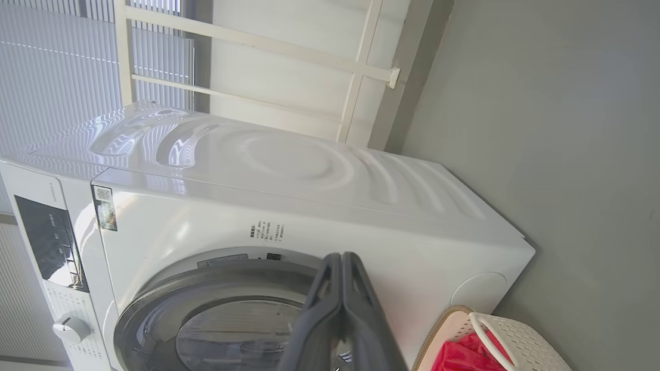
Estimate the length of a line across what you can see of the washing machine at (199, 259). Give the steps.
Real size: about 83.8 cm
Opposite edges: (51, 311), (449, 172)
Size in pixels = sqrt((449 - 51)^2 + (311 - 172)^2) = 422 px
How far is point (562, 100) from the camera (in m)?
0.473
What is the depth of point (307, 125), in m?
1.114
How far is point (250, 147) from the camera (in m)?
0.574
